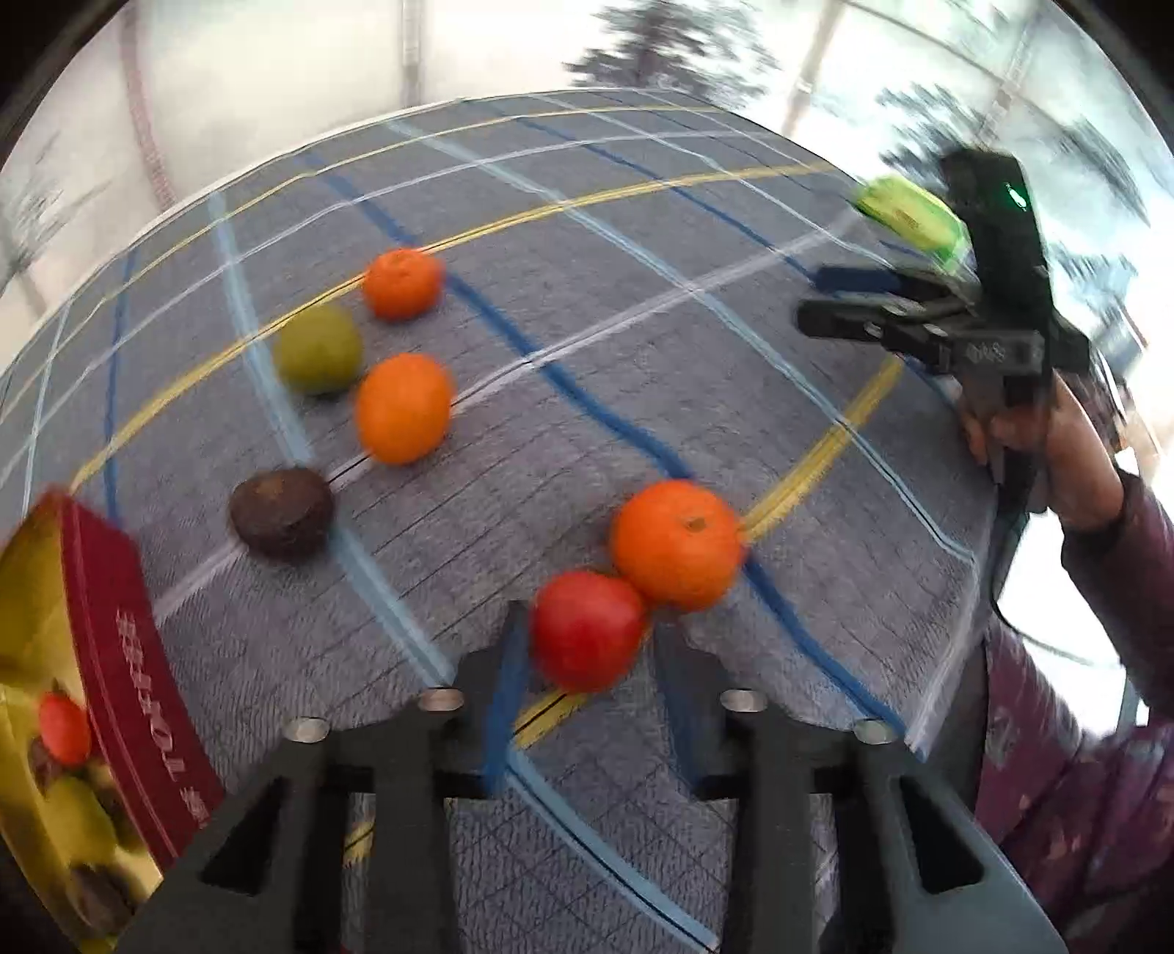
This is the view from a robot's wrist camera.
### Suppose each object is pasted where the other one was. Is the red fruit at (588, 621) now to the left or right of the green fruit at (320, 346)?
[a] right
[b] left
b

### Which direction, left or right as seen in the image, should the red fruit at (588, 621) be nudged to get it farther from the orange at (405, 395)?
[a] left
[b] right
b

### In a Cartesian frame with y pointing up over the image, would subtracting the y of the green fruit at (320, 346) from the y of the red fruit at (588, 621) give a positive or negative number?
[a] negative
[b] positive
a

